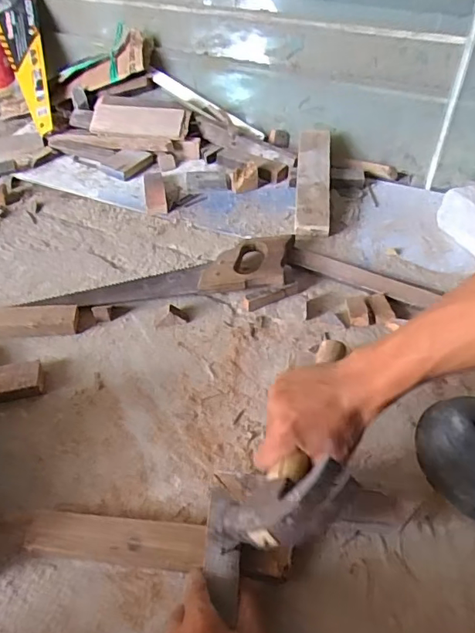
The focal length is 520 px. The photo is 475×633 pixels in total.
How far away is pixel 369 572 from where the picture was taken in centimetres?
47.6

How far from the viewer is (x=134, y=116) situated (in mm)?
921

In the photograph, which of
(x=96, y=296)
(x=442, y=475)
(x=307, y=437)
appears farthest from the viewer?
(x=96, y=296)

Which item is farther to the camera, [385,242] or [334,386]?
[385,242]

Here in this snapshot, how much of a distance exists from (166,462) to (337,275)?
1.143ft

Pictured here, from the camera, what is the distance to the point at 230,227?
0.797 metres

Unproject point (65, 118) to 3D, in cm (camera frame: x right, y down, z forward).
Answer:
(-33.3, -38.3, 97.9)

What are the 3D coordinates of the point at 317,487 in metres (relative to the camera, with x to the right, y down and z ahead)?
(0.057, 0.123, 0.377)

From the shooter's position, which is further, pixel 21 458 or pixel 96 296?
pixel 96 296

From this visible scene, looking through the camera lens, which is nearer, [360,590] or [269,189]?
[360,590]

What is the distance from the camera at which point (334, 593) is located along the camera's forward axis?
46.2cm

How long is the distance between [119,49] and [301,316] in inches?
25.85

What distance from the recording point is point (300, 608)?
0.453m

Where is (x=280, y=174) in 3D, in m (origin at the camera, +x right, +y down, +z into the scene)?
(0.071, -0.235, 0.859)

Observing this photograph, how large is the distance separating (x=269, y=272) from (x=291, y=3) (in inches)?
21.77

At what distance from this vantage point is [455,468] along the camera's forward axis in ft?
1.546

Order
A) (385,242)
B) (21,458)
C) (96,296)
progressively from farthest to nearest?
(385,242), (96,296), (21,458)

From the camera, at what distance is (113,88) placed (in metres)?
0.950

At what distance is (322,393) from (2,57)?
3.325ft

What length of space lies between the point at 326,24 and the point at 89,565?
0.892 m

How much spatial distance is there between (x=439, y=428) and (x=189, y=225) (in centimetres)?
47.6

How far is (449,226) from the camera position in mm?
774

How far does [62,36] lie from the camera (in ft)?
3.397
